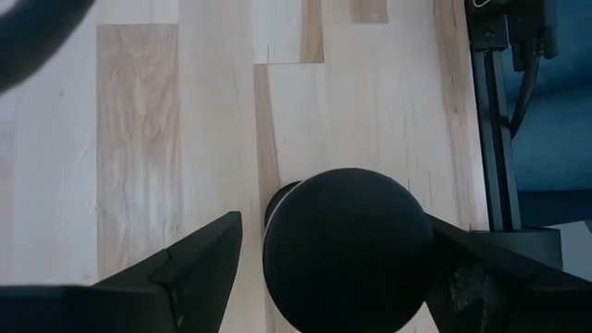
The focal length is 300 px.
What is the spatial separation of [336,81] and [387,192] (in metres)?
0.12

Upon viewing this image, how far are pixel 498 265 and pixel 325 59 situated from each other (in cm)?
15.1

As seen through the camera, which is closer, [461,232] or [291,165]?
[461,232]

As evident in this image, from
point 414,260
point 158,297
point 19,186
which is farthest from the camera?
point 19,186

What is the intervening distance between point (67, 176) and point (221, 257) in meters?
0.14

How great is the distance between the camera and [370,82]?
0.608 ft

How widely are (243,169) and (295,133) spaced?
37 mm

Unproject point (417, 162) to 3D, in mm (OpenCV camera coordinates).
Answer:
(74, -4, 184)

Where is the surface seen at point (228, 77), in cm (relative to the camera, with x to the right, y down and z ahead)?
(-4.1, -5.5, 17.7)

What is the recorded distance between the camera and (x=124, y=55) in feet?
0.56

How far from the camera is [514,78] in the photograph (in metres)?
0.19

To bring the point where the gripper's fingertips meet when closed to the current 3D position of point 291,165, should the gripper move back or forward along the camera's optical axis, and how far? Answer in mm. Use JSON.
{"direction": "forward", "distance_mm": 67}

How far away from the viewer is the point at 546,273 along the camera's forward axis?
0.202 feet

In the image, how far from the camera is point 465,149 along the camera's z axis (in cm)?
18.8

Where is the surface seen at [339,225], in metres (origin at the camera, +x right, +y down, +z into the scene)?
(0.011, 0.014, 0.078)

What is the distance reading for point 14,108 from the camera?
16.4 cm

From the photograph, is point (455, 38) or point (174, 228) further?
point (455, 38)

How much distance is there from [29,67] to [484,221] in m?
0.28

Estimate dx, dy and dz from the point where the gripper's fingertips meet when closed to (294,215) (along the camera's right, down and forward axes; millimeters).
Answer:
(-11, -7, -33)

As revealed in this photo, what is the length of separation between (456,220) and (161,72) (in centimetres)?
19.8

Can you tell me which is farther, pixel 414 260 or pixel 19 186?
pixel 19 186

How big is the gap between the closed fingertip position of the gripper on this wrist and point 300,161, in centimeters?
7.2

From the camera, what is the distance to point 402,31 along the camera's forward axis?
190mm

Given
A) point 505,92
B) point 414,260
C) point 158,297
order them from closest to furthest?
point 158,297 → point 414,260 → point 505,92

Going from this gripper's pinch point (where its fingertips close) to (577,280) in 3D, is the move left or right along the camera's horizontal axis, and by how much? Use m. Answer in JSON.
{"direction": "right", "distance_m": 0.046}

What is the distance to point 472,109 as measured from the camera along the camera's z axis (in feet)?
0.62

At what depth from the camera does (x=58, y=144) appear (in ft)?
0.54
